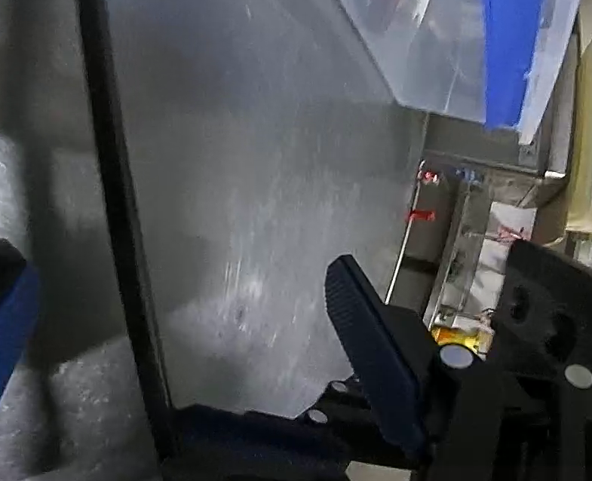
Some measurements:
Out of point [112, 327] and point [90, 225], closest to the camera is point [90, 225].
Relative to the camera, point [174, 460] sits at a depth of 13cm.
The image puts point [532, 8] at a depth of 17cm.
Point [25, 400] has a depth from the camera of 13cm.
The z-distance from the camera to point [199, 209] is 19cm.
